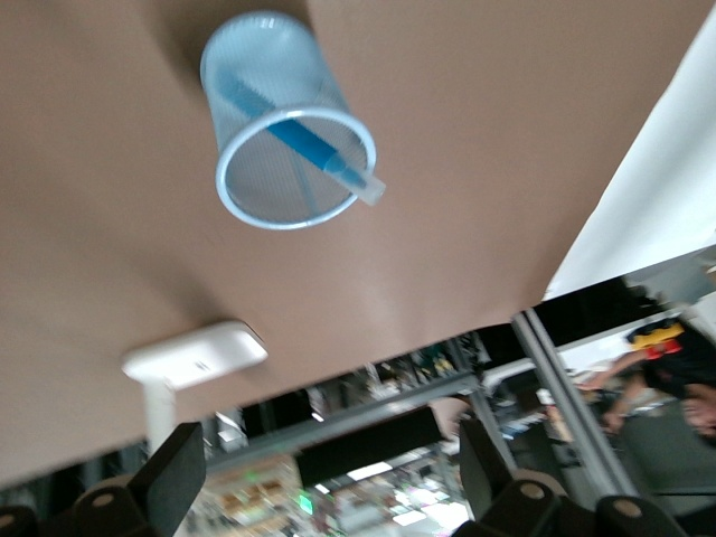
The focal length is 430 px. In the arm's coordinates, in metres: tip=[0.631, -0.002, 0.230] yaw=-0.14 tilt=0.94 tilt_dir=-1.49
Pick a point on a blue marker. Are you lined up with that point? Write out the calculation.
Blue marker: at (293, 137)
Spot straight below the gripper: (238, 73)
Offset right in the picture ≈ 0.021 m
Offset up in the picture ≈ -0.001 m
Picture right, in the arm's axes = (cos(yaw), sin(yaw)) = (cos(-0.14), sin(-0.14)) = (0.990, -0.140)
Picture up, in the arm's axes = (-sin(yaw), cos(yaw)) = (0.140, 0.990)
Move = offset right * picture right + offset up * picture up = 0.021 * (0.990, -0.140) + (-0.001) * (0.140, 0.990) = (0.021, -0.004) m
Target = tip + move = (0.631, -0.002) + (0.021, -0.004) = (0.652, -0.006) m
Length of the move = sqrt(0.021^2 + (-0.004)^2) = 0.021 m
Lined up (within 0.02 m)? 0.021 >= 0.02, so no
